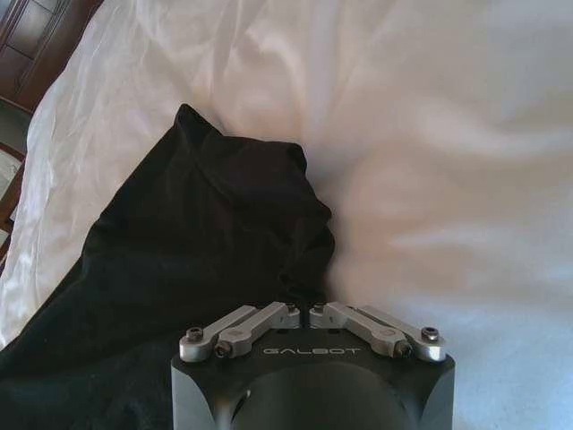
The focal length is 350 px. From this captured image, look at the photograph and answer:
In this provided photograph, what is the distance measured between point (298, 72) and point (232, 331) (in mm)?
224

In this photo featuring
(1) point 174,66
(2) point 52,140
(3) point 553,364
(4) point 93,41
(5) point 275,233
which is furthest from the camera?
(4) point 93,41

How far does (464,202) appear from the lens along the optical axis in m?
0.166

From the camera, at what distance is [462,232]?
0.161 meters

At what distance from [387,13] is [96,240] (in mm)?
360

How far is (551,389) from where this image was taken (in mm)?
125

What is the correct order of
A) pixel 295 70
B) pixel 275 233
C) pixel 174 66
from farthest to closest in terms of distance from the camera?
pixel 174 66 → pixel 295 70 → pixel 275 233

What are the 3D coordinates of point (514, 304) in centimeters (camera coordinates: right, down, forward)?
(9.3, 3.5, 14.0)

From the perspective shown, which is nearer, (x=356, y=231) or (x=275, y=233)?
(x=356, y=231)

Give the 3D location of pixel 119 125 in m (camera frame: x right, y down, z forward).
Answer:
(-0.267, -0.151, 0.572)

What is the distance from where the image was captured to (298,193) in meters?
0.223

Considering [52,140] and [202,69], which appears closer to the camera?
[202,69]

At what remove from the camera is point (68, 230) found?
54.3 cm

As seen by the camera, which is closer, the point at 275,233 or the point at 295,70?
the point at 275,233

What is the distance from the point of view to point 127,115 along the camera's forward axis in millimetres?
563

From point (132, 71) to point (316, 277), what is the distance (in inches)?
23.23

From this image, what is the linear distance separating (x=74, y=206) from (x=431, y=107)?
0.567 meters

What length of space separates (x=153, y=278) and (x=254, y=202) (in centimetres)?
13.0

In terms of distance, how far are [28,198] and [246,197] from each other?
0.936 m

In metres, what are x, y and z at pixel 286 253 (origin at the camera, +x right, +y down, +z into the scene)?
(0.003, 0.022, 0.222)

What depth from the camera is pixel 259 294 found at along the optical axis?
230mm

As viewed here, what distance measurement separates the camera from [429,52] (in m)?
0.205

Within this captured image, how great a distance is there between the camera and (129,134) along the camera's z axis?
0.529 meters
